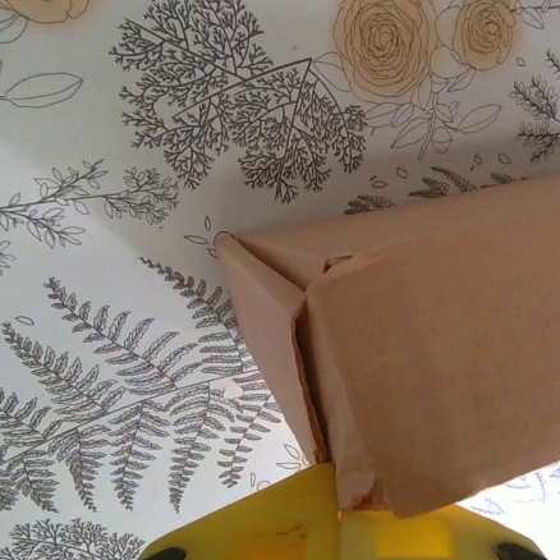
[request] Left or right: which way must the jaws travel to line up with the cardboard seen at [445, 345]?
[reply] Right
